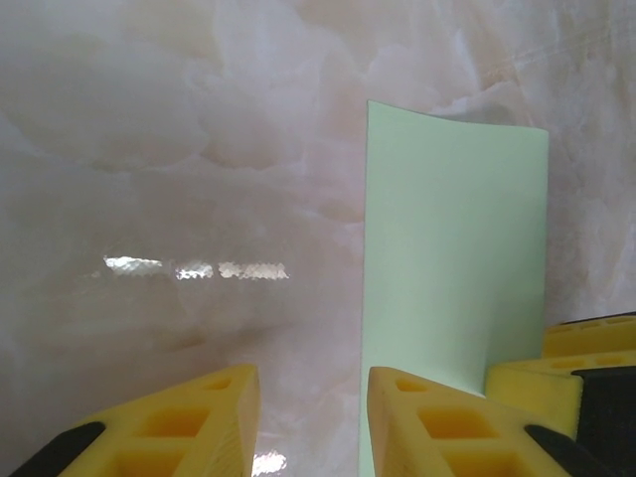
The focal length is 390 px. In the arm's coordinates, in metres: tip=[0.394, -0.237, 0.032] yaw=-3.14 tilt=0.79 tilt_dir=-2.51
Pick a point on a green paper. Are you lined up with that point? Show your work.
Green paper: at (458, 189)
Spot straight below the gripper: (276, 365)
Offset right in the image ≈ 0.081 m
Offset up in the image ≈ 0.054 m
Image right, in the arm's axes = (cos(yaw), sin(yaw)) = (cos(-3.14), sin(-3.14)) = (-1.000, -0.002)
Image up, in the arm's axes = (-sin(yaw), cos(yaw)) = (0.002, -1.000)
Move = offset right × image right + offset up × image up = 0.081 × (-1.000, -0.002) + 0.054 × (0.002, -1.000) = (-0.081, -0.054) m
New position = tip + move = (0.394, -0.237) + (-0.081, -0.054) = (0.313, -0.291) m
Distance to move = √((-0.081)² + (-0.054)²) = 0.097 m
Lined up (within 0.02 m)? 0.097 ≥ 0.02, so no
